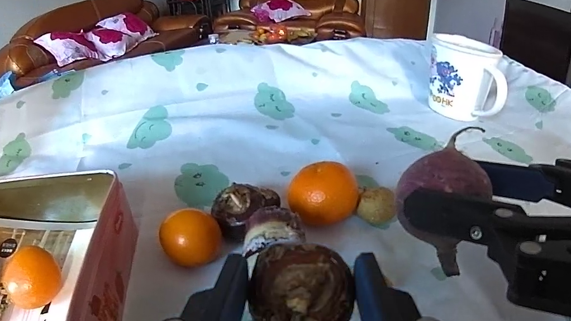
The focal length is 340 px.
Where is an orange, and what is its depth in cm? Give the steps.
Pixel: (324, 193)
Endpoints: (287, 202), (357, 185)
Size in pixels = √((357 − 287)² + (202 − 185)²) = 72 px
Physical size ≈ 4.7 cm
Distance from the camera = focal length × physical size / size in pixels = 340 × 4.7 / 72 = 22.2 cm
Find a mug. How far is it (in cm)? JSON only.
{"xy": [464, 65], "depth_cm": 35.7}
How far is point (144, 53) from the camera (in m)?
2.31
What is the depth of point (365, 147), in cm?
32.2
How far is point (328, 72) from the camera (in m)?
0.43
